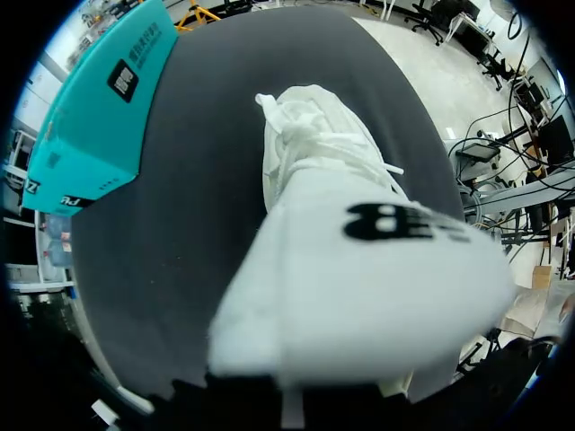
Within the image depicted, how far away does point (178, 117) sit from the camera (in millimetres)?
198

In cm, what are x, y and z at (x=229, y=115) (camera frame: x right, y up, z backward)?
(-7.3, 11.3, -19.4)

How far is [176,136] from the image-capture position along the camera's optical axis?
19.3 centimetres

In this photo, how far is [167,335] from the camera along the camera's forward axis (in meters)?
0.160

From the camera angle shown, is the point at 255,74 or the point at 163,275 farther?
the point at 255,74

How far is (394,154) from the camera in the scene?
0.184 metres

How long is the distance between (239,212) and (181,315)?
140 millimetres

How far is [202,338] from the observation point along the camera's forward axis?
0.160 meters

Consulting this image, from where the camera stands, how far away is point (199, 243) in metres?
0.175

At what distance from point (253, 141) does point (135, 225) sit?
0.604 ft

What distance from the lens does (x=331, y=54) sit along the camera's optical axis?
209mm

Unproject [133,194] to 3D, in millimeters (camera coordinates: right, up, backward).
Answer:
(-210, 22, -185)

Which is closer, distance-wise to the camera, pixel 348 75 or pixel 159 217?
pixel 159 217

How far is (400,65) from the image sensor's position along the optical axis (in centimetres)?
22.6

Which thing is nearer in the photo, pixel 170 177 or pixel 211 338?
pixel 211 338

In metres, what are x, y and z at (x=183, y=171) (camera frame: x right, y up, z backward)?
(-0.122, 0.045, -0.186)

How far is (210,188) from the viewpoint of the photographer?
182 mm

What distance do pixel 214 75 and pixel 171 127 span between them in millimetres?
99

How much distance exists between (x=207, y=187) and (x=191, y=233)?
5.1 cm

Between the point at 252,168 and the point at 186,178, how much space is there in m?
0.077
